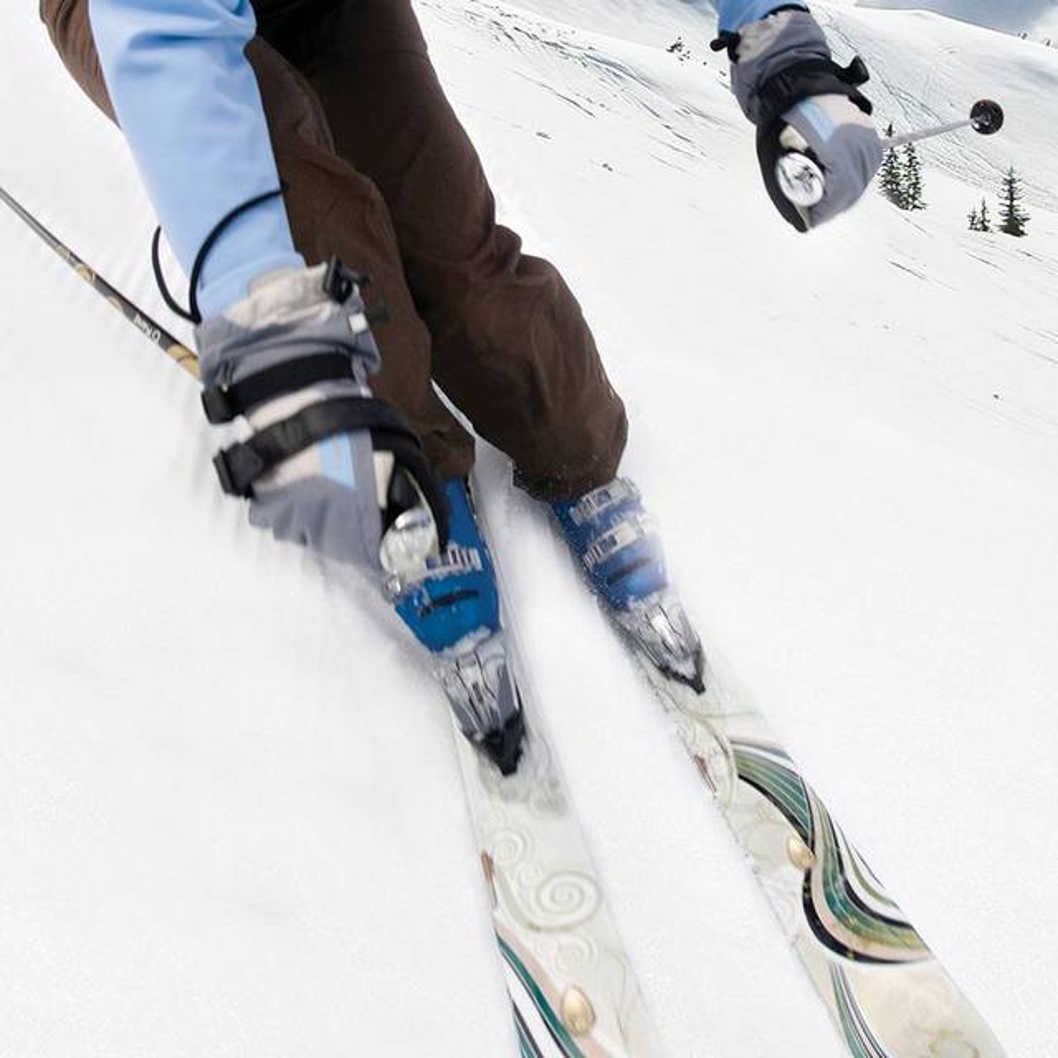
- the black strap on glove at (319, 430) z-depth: 949 millimeters
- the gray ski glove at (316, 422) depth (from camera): 949 millimeters
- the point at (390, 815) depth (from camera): 1153 millimeters
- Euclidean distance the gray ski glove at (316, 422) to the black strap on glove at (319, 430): 7 millimeters
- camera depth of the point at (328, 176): 1223 millimeters
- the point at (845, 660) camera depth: 1385 millimeters
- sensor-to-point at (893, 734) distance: 1303 millimeters
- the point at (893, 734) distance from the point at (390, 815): 551 millimeters
